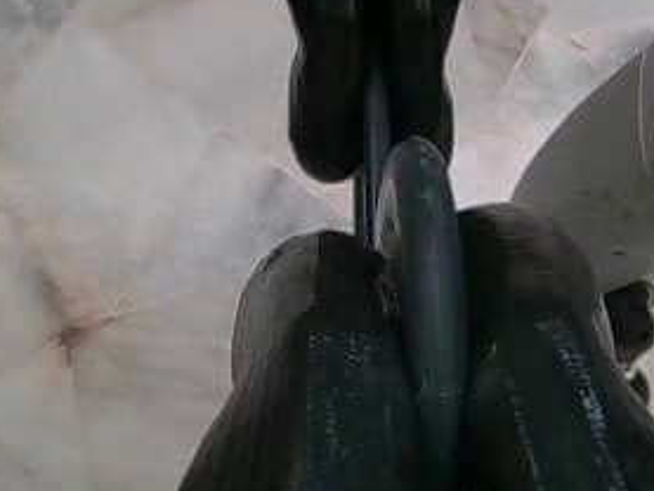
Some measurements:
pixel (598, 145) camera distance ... 0.381 m
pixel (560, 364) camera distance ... 0.067 m
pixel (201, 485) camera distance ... 0.069 m
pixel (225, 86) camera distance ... 1.002 m
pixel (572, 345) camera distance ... 0.069 m
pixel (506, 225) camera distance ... 0.085 m
